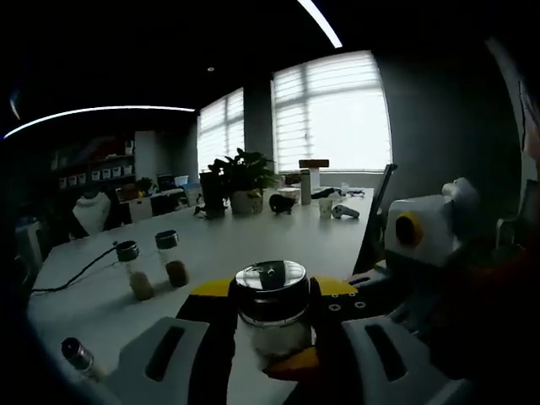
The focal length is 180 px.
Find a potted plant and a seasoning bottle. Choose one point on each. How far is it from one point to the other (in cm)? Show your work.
Potted plant: at (245, 175), depth ≈ 94.1 cm
Seasoning bottle: at (165, 240), depth ≈ 31.0 cm
Difference across the image ≈ 22.8 cm
Depth difference = 94.1 - 31.0 = 63.1 cm
Straight-line distance = √(difference across the image² + depth difference²) = √(22.8² + 63.1²) = 67.1 cm
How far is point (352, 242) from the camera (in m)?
0.508
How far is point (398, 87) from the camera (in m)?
1.392
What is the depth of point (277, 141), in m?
2.663
